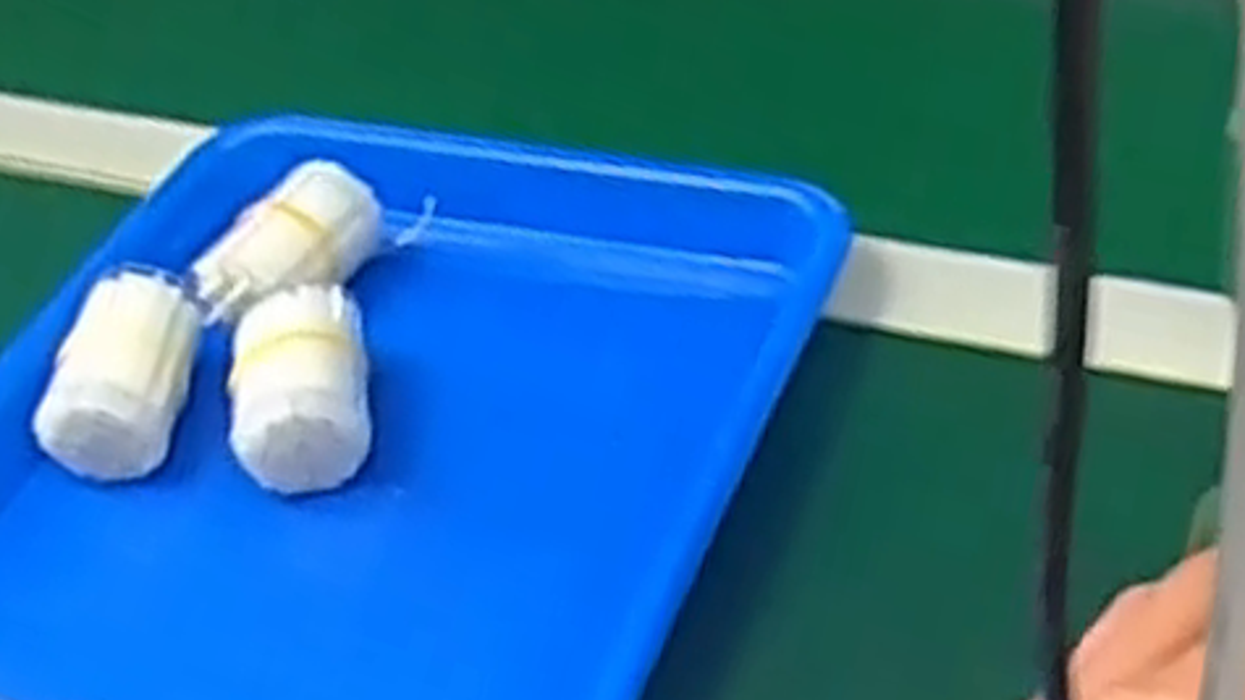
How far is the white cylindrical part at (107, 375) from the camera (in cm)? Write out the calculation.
Edges: (160, 271), (83, 479)
True size ~ 6.9 cm
Size in the image = sqrt((160 - 83)**2 + (479 - 271)**2) = 222 px
Focal length ~ 1830 px
Depth = focal length * true size / size in the image = 1830 * 6.9 / 222 = 56.9 cm
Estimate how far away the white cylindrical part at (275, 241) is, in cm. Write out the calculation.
Edges: (205, 320), (368, 183)
True size ~ 7.0 cm
Size in the image = sqrt((368 - 205)**2 + (320 - 183)**2) = 213 px
Depth = focal length * true size / size in the image = 1830 * 7.0 / 213 = 60.1 cm
